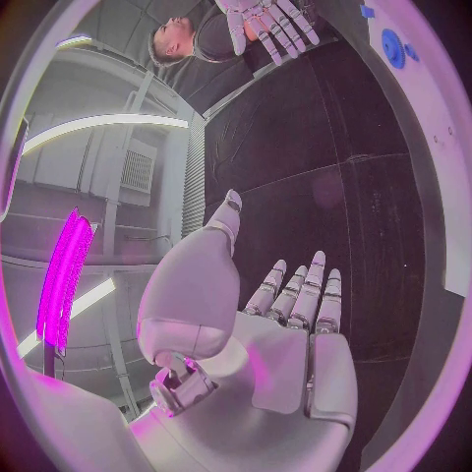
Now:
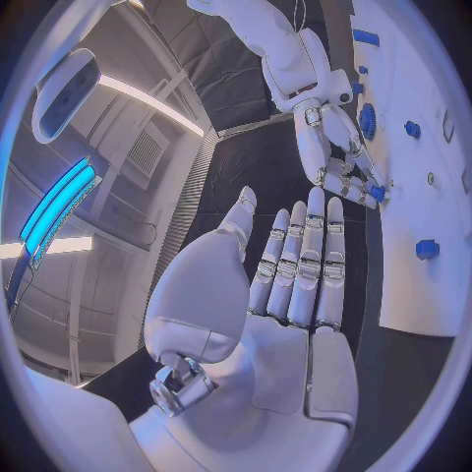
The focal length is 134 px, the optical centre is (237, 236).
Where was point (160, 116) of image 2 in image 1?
[140, 128]
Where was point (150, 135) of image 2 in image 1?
[136, 151]
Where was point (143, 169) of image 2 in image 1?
[140, 188]
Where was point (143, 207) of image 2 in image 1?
[151, 224]
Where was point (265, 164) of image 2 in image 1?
[264, 126]
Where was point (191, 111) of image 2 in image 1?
[168, 108]
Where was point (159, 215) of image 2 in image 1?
[170, 224]
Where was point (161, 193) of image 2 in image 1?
[165, 201]
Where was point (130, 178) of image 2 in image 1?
[130, 202]
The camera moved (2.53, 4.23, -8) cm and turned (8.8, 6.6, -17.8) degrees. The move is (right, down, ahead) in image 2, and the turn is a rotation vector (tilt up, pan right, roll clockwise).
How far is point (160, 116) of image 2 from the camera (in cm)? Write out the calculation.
Same point in image 1: (140, 128)
Lens distortion: too large to triangulate
Depth by eye ≈ 161.4 cm
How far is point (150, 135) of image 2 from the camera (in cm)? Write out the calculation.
Same point in image 1: (136, 151)
Lens distortion: too large to triangulate
Depth by eye ≈ 160.5 cm
